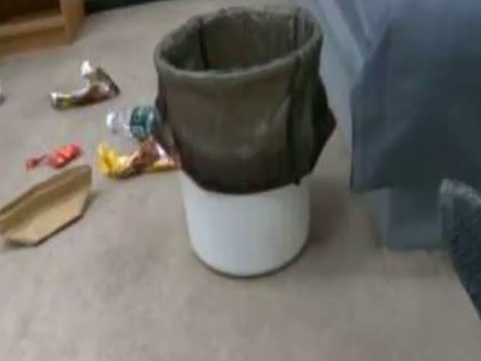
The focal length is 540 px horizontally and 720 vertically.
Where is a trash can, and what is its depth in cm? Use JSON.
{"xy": [245, 115], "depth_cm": 71.4}
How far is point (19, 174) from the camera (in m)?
1.196
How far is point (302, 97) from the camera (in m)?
0.727
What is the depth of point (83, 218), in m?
1.017
